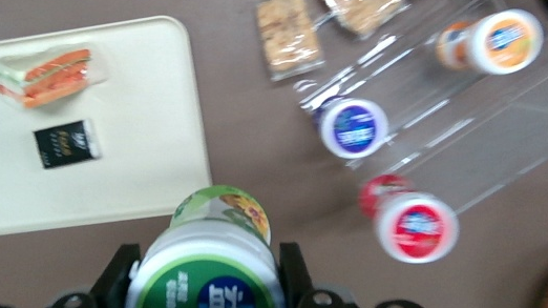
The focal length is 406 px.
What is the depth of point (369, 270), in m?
0.565
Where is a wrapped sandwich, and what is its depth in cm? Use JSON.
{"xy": [39, 73], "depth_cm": 47.0}
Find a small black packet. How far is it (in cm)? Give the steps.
Location: (65, 144)
Opposite edges: (39, 151), (93, 138)
Span in the image = √((93 - 39)² + (151 - 138)²) = 56 px
Actual span ≈ 7.5 cm
Depth = focal length · actual span / span in the image = 406 · 7.5 / 56 = 54.4 cm
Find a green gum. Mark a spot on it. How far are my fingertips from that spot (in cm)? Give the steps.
Where the fingertips would meet: at (212, 258), depth ≈ 15.5 cm
Green gum: at (205, 299), depth ≈ 12.8 cm
Forward = object depth - fingertip depth = 12.8 - 15.5 = -2.7 cm
Right of the fingertips ≈ -0.1 cm
Down from the fingertips ≈ 0.4 cm
Distance = √(forward² + right² + down²) = √((-2.7)² + (-0.1)² + 0.4²) = 2.7 cm
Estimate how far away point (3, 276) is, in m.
0.593
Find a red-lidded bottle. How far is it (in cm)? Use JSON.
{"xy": [412, 226], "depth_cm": 31.6}
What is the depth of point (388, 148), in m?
0.542
